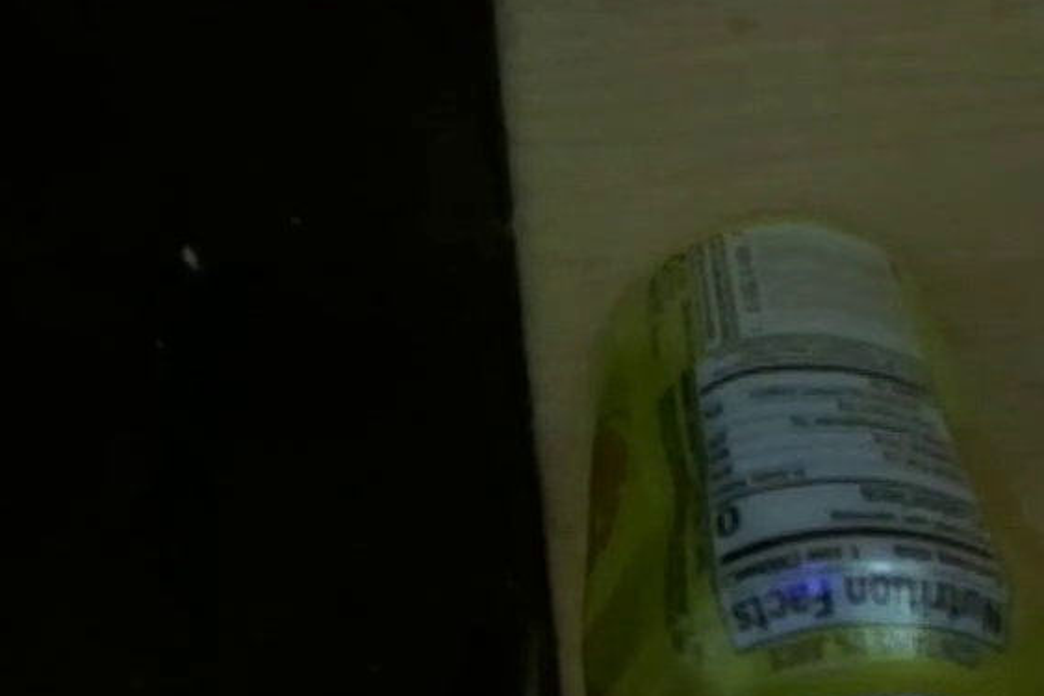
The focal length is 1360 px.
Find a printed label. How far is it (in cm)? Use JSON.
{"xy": [850, 520], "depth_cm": 17.0}
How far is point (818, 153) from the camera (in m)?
0.237
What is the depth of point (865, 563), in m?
0.164
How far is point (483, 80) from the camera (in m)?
0.232
